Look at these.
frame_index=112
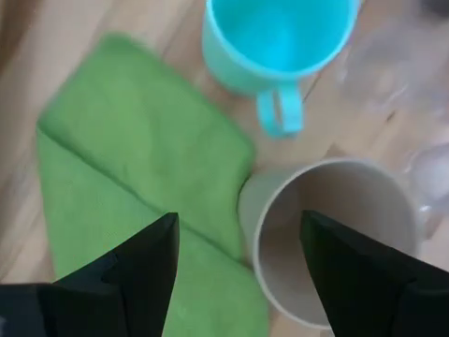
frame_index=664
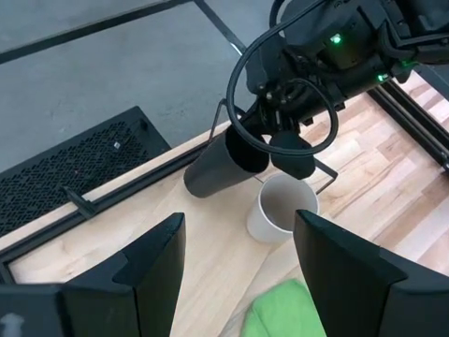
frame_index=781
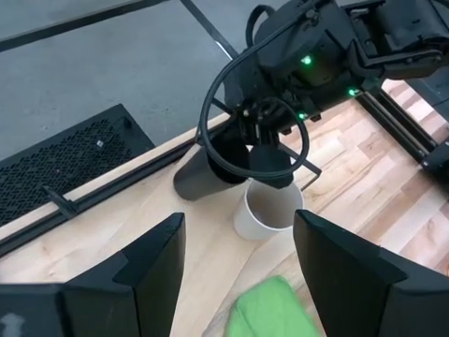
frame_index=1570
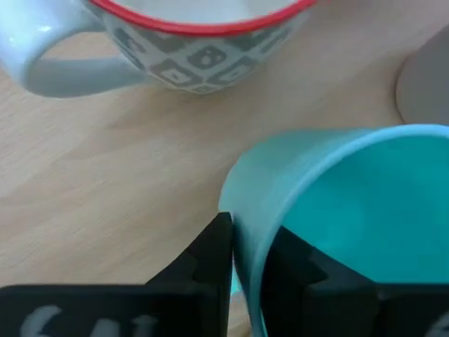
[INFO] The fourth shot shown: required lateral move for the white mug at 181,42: Left.
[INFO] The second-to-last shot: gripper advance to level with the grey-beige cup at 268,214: 34 centimetres.
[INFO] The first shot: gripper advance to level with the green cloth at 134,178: 13 centimetres.
